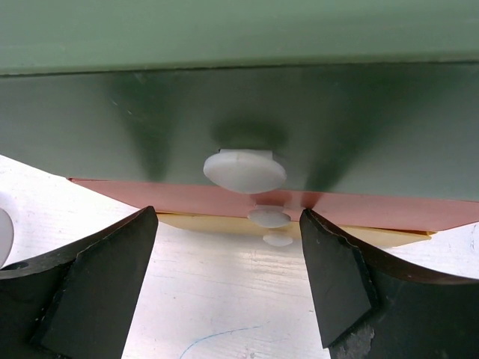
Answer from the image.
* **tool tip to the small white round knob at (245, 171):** 7 cm
